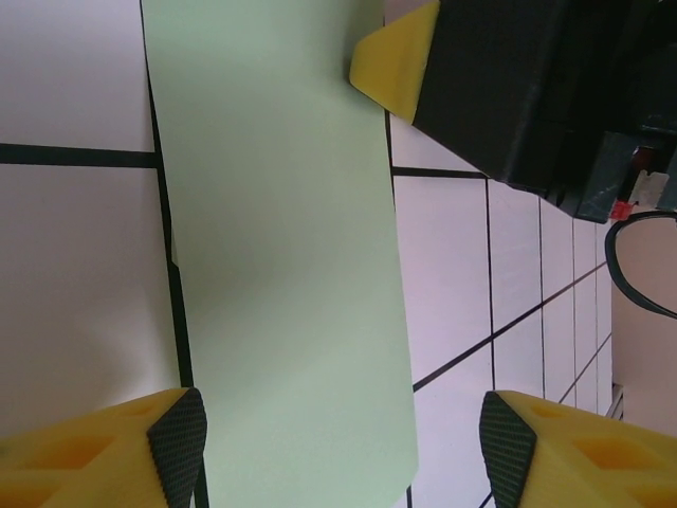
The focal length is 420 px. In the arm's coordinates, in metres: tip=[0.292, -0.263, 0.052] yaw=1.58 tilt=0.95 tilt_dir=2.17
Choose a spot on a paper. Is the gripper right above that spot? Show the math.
Paper: at (286, 265)
Spot straight below the gripper: (230, 374)
Error right in the image: about 0.021 m
Error up in the image: about 0.032 m
Image right, in the arm's axes = (cos(yaw), sin(yaw)) = (cos(1.58), sin(1.58)) = (-0.009, 1.000)
Image up, in the arm's axes = (-sin(yaw), cos(yaw)) = (-1.000, -0.009)
Move = error right * image right + error up * image up = 0.021 * (-0.009, 1.000) + 0.032 * (-1.000, -0.009) = (-0.032, 0.021) m
Goal = tip + move = (0.292, -0.263) + (-0.032, 0.021) = (0.260, -0.242) m
Length of the move = sqrt((-0.032)^2 + 0.021^2) = 0.038 m
Lined up (within 0.02 m)? 0.038 >= 0.02, so no
